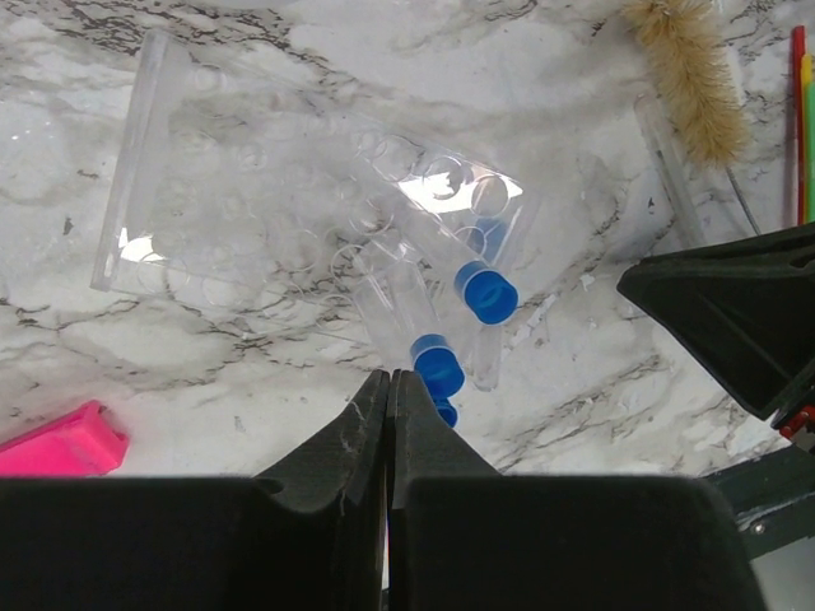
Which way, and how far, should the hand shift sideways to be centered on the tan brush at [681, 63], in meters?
right 0.113

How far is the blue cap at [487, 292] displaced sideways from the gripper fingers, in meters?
right 0.024

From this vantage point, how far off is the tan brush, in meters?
0.220

